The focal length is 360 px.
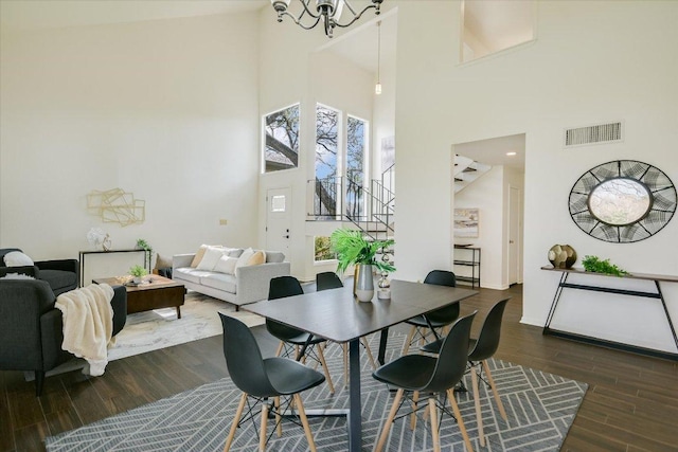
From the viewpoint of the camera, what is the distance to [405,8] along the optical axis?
576 cm

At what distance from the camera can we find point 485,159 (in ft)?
20.9

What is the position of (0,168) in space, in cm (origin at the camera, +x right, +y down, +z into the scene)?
(-525, -89, 552)

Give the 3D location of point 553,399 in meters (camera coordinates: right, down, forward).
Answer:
(1.59, 1.29, 2.64)

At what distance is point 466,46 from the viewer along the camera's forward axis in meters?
6.96

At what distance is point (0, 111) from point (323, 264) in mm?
6180

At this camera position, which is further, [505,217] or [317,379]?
[505,217]

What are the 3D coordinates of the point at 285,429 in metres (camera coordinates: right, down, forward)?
(-0.34, 1.29, 2.26)

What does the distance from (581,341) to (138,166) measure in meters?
7.58

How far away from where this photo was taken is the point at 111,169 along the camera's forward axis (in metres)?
6.55

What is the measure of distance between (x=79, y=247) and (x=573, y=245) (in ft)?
24.8

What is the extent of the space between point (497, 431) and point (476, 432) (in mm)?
145

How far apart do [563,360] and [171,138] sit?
7456 mm

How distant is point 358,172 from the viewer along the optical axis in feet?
30.8

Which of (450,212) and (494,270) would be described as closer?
(450,212)

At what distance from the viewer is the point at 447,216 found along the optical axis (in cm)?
533

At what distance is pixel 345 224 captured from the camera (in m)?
7.74

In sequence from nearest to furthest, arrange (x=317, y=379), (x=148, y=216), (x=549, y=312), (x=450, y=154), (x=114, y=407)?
(x=317, y=379) < (x=114, y=407) < (x=549, y=312) < (x=450, y=154) < (x=148, y=216)

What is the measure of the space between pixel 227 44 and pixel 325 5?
6.04 m

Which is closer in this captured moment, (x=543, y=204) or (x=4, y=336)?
(x=4, y=336)

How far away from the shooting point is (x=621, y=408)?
255 centimetres

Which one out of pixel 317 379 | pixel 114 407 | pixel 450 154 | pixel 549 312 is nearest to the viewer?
pixel 317 379

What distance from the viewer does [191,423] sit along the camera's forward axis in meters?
2.32
